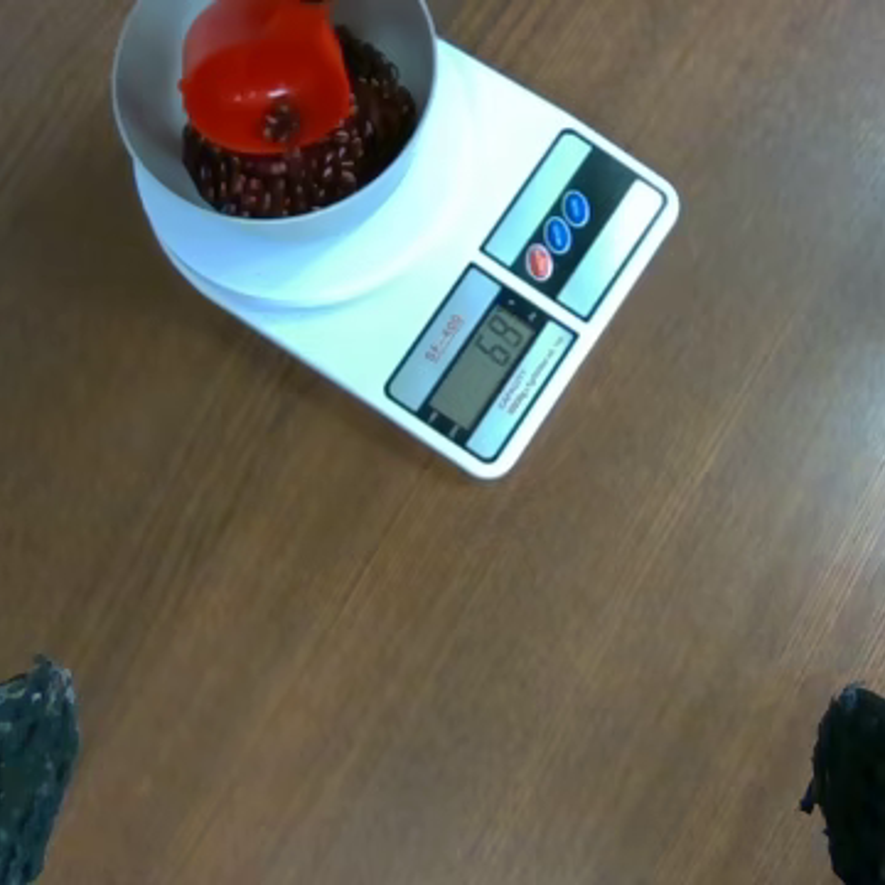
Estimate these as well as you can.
| end effector lateral offset to the orange-red scoop (cm) | left: 6.9 |
| camera range to the display at (497, 345) (cm) | 33.8 |
| the bowl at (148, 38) distance along gripper axis (cm) | 26.9 |
| the scale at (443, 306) from gripper fingertips (cm) | 25.9 |
